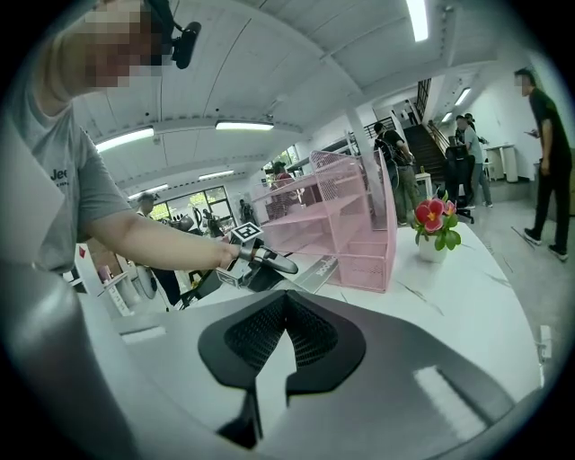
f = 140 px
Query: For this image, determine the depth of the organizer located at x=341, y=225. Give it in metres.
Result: around 0.27 metres
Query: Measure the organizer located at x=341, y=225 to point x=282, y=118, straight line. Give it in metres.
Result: around 3.57 metres
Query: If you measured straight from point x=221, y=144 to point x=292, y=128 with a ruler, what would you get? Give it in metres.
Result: around 1.92 metres
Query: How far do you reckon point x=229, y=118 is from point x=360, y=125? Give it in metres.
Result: around 2.77 metres
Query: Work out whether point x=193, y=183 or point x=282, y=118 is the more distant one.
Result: point x=193, y=183
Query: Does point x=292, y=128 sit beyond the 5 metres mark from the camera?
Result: no
